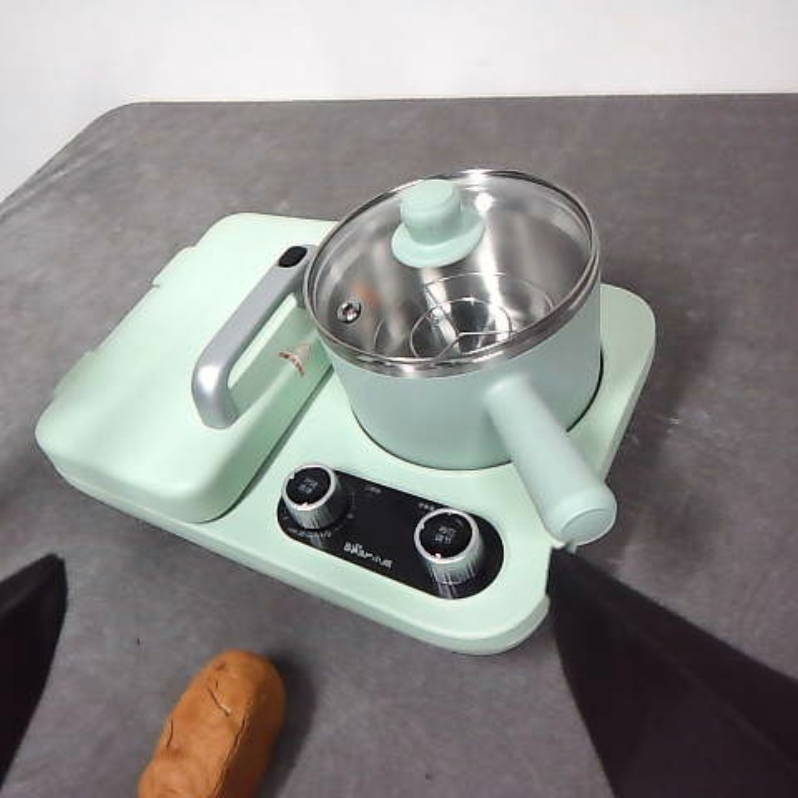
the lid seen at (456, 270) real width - 9.9 cm.
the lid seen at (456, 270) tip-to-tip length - 14.9 cm.
